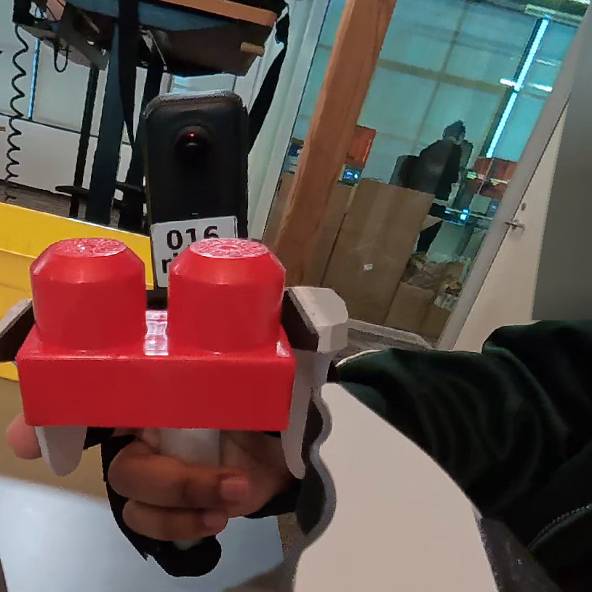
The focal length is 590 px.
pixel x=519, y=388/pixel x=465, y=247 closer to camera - pixel x=519, y=388
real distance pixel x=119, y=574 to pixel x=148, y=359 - 18.2 centimeters
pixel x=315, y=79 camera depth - 563.4 centimeters
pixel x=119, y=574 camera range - 25.5 centimeters
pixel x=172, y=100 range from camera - 26.0 centimeters
